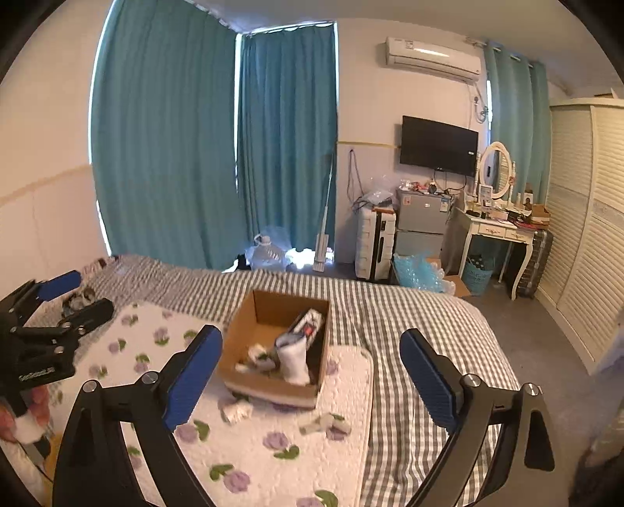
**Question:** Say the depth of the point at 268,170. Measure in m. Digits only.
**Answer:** 2.17

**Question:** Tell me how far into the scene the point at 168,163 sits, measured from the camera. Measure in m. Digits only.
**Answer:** 1.24

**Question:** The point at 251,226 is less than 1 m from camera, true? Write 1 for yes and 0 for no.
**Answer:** 0

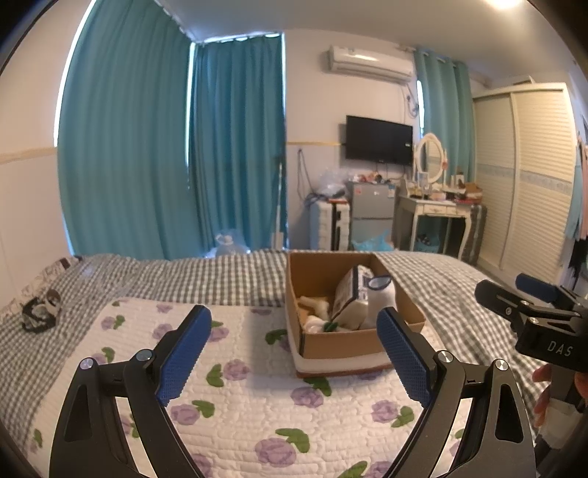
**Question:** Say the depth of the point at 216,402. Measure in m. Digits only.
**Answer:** 0.26

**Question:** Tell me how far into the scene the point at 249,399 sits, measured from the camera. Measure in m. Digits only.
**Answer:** 0.27

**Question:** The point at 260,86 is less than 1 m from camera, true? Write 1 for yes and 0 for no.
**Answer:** 0

